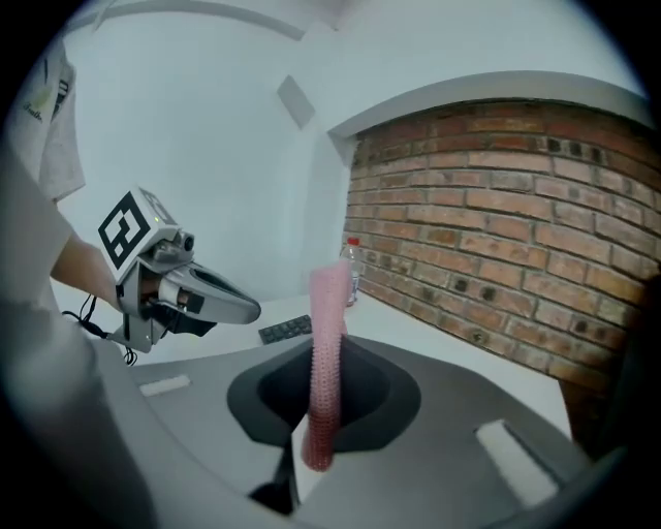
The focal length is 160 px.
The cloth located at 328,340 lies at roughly 8.2 centimetres from the camera.
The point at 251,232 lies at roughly 62.1 centimetres from the camera.
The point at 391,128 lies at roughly 48.7 centimetres from the camera.
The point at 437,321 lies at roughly 40.3 centimetres from the camera.
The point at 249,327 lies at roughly 33.6 centimetres from the camera.
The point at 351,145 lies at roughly 64.4 centimetres from the camera.
